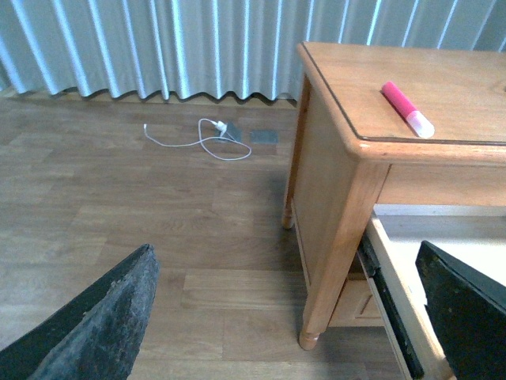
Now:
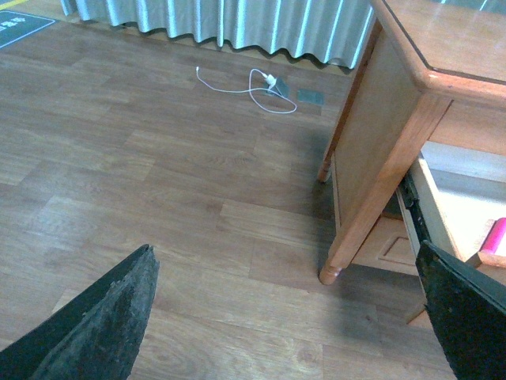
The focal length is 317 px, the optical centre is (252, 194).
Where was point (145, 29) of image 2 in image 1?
[86, 93]
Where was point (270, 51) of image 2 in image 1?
[217, 96]
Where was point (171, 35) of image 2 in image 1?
[114, 95]
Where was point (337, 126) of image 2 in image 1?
[290, 172]
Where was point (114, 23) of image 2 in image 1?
[53, 91]
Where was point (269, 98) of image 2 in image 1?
[222, 145]
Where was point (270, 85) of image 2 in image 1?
[222, 131]
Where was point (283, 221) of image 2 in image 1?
[252, 282]
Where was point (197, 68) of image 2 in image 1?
[144, 125]
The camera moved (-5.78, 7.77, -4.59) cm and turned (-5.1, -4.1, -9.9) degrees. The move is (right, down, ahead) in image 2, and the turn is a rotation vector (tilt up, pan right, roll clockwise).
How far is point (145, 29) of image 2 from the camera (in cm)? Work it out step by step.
Same point in image 1: (86, 93)
Lens distortion: small
With the camera's turn undone = (86, 93) rotated by (5.1, 4.1, 9.9) degrees = (130, 39)
Parallax in x = 130 − 145 = -15 px
Pixels from centre = 130 − 252 = -122 px
Depth = (focal length × move right − pixels from centre × move ahead) / parallax = (317 × (-5.78) − (-122) × (-4.59)) / (-15) = (-1832.26 − 559.98) / (-15) = -2392.24 / (-15) = 159.5 cm
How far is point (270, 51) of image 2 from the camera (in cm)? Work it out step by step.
Same point in image 1: (217, 96)
Lens distortion: small
With the camera's turn undone = (217, 96) rotated by (5.1, 4.1, 9.9) degrees = (259, 62)
Parallax in x = 259 − 270 = -11 px
Pixels from centre = 259 − 252 = 7 px
Depth = (focal length × move right − pixels from centre × move ahead) / parallax = (317 × (-5.78) − 7 × (-4.59)) / (-11) = (-1832.26 − (-32.13)) / (-11) = -1800.13 / (-11) = 163.6 cm
